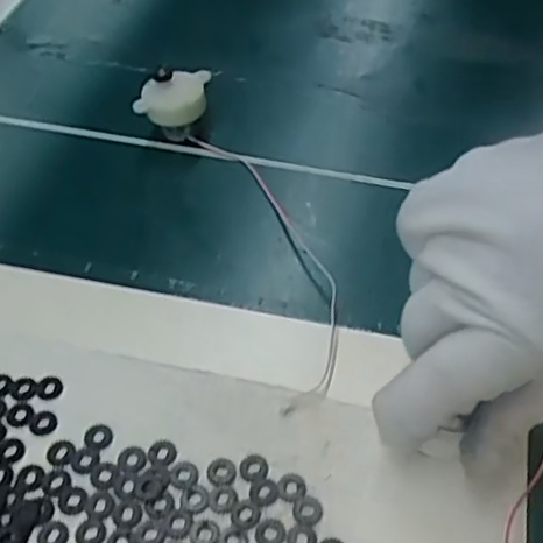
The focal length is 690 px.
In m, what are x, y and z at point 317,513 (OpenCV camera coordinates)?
(0.016, 0.086, 0.243)

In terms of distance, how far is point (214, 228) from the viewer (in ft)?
1.109

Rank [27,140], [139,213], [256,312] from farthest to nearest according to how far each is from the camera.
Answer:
[27,140] > [139,213] > [256,312]

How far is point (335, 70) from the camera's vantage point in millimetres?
410

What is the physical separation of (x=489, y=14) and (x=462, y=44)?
0.129ft

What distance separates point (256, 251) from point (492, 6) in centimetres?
25.5

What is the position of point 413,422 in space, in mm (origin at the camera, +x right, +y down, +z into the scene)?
(48, 51, 231)

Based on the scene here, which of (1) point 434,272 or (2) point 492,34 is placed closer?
(1) point 434,272

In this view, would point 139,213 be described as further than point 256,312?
Yes

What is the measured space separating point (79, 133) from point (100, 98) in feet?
0.098

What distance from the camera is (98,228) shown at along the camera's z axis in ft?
1.108

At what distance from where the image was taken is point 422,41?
433 mm

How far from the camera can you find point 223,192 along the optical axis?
0.351 metres

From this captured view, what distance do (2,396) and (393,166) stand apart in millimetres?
219

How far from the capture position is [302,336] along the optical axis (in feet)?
0.977

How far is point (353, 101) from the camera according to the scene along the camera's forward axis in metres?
0.397

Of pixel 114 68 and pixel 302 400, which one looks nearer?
pixel 302 400

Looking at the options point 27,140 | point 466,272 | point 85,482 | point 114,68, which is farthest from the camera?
point 114,68

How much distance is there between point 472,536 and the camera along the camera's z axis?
9.31 inches

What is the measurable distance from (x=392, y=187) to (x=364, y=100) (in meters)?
0.071

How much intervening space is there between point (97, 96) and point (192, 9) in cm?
10.8

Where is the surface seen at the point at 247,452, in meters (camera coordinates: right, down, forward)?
(-0.009, 0.069, 0.261)

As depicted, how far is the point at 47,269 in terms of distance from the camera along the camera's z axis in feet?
1.055
